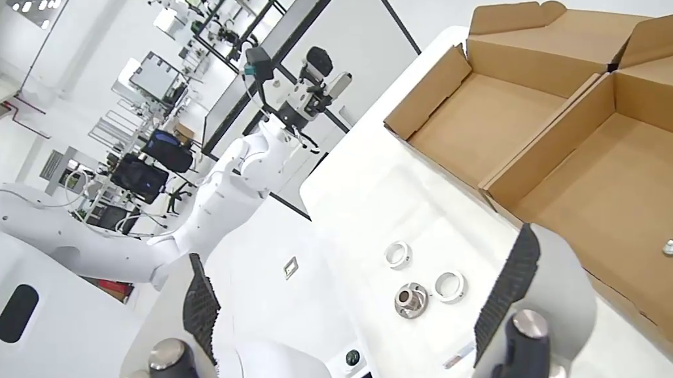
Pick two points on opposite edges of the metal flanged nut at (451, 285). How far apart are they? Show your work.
True size: about 5.0 cm
Endpoints: (438, 299), (462, 275)
Apparent size = sqrt((462 - 438)^2 + (299 - 275)^2) = 34 px
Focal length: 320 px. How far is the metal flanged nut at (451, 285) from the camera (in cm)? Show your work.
Depth = focal length * true size / apparent size = 320 * 5.0 / 34 = 47.1 cm
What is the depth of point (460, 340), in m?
0.410
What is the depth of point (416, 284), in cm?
48.5
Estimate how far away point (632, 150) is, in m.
0.370
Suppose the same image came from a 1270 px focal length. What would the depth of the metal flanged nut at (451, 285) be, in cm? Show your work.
Depth = focal length * true size / apparent size = 1270 * 5.0 / 34 = 186.8 cm
